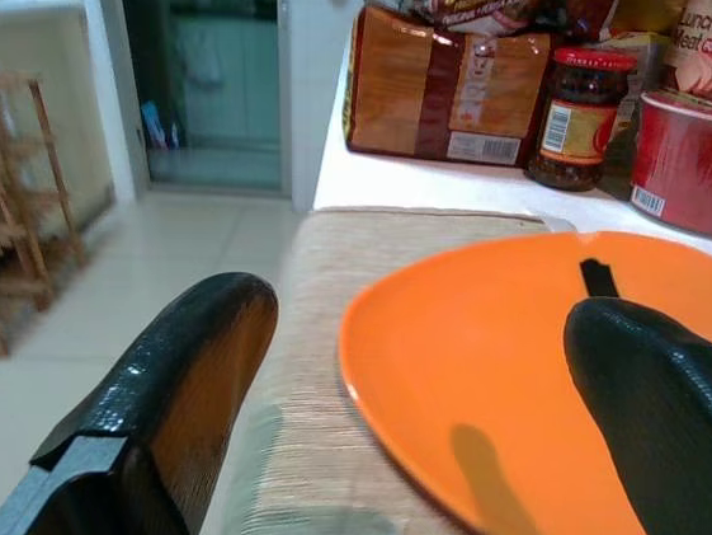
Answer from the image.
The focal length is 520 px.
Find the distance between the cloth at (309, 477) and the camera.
16.9 cm
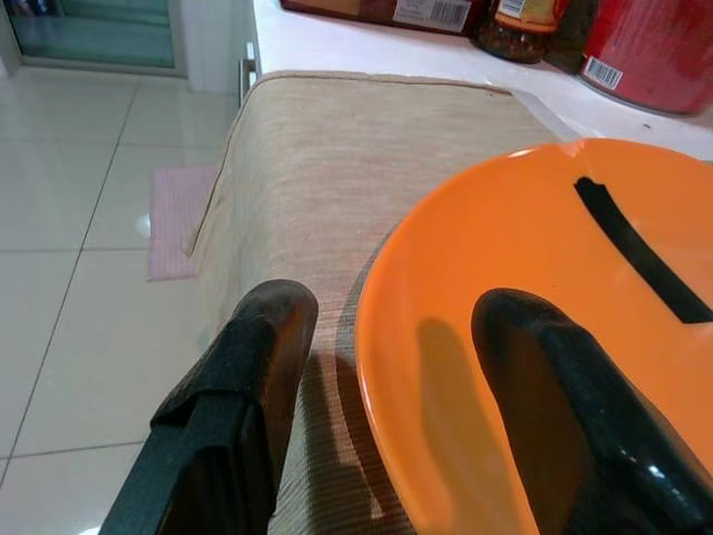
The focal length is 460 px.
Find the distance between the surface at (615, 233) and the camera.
19.2 cm
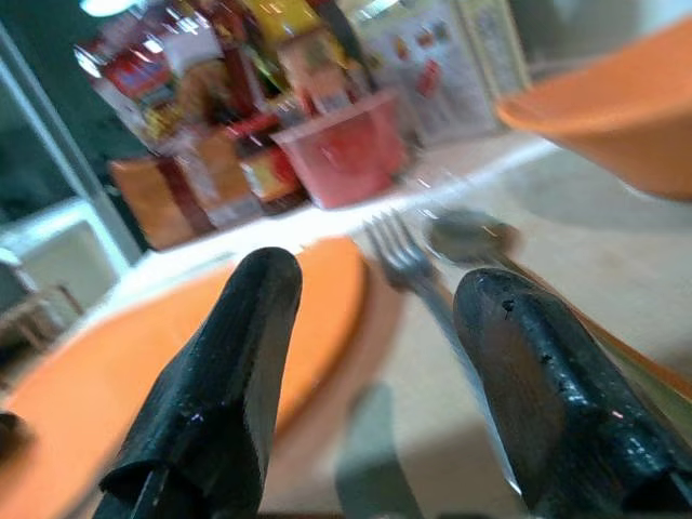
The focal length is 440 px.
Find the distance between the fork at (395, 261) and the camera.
24.1 cm
